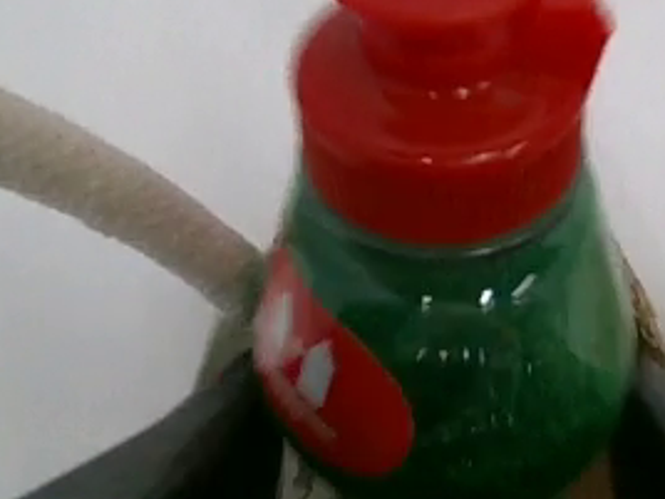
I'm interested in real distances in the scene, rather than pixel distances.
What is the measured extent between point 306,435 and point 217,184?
0.228 metres

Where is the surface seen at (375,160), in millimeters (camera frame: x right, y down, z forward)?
(4, -9, 95)

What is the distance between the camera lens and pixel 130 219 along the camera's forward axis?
11.7cm

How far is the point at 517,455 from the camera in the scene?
109 mm

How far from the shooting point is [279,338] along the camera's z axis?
0.380 ft

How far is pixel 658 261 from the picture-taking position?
1.048 feet

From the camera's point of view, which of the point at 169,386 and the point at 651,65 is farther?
the point at 651,65

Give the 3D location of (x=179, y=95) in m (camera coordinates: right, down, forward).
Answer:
(-0.053, -0.054, 0.353)

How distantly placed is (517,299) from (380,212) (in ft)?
0.060

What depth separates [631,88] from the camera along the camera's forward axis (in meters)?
0.351

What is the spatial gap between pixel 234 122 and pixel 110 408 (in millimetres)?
108

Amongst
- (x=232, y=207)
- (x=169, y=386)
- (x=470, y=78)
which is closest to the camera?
(x=470, y=78)

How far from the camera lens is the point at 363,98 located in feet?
0.320

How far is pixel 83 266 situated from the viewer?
32.4cm

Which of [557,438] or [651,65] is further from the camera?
[651,65]

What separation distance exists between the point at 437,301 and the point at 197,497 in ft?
0.104

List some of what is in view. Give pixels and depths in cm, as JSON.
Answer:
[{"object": "green bottle", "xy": [457, 373], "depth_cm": 10.6}]

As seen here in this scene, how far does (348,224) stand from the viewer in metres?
0.103
